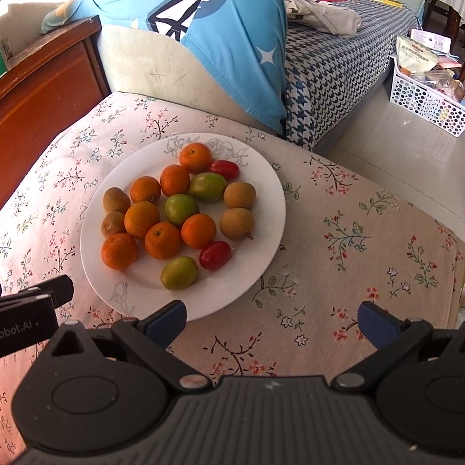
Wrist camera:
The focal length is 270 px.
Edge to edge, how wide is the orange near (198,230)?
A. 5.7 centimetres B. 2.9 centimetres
B

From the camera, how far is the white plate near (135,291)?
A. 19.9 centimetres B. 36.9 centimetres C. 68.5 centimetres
A

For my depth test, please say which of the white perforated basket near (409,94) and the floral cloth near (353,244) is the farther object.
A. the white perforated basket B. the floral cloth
A

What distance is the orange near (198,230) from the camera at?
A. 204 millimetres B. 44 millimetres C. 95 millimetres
A

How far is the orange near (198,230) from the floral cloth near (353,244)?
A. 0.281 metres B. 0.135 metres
B

